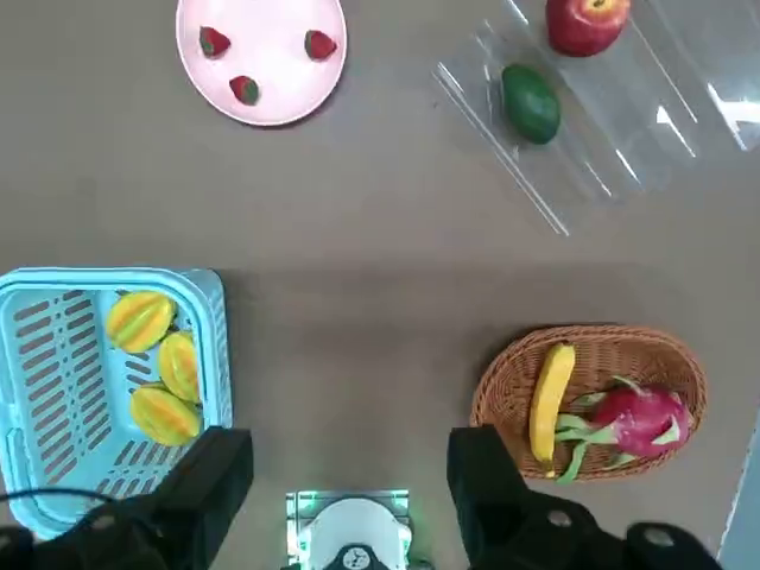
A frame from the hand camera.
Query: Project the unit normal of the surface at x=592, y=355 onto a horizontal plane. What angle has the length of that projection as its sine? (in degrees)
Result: 6°
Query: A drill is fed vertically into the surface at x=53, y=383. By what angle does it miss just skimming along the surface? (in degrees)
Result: 5°
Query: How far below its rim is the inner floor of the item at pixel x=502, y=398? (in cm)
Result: 5.6 centimetres
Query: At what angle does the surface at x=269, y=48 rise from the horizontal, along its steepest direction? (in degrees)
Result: 1°
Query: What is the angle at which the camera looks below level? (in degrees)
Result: 75°
